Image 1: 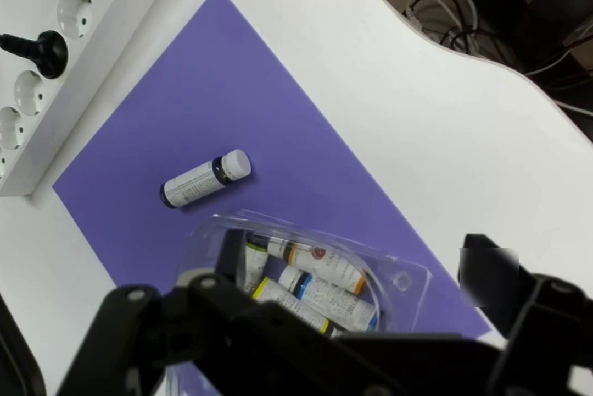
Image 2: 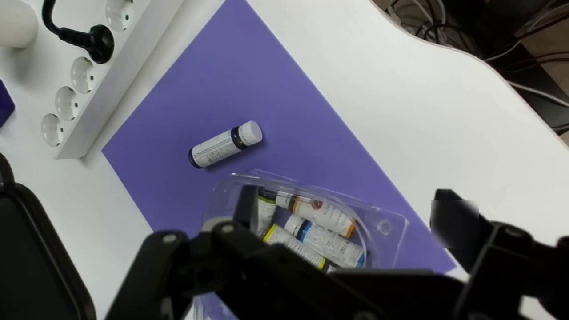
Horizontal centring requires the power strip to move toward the right.
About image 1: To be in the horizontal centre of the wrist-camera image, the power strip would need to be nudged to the right.
